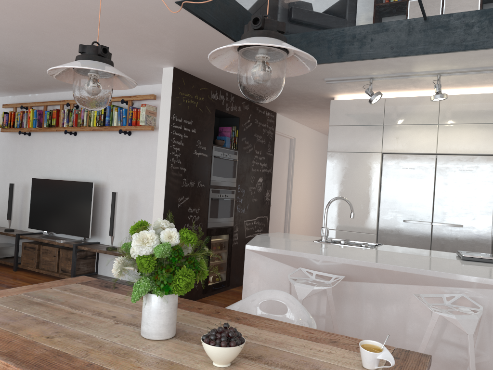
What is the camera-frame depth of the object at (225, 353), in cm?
139.5
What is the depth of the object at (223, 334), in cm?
139.6
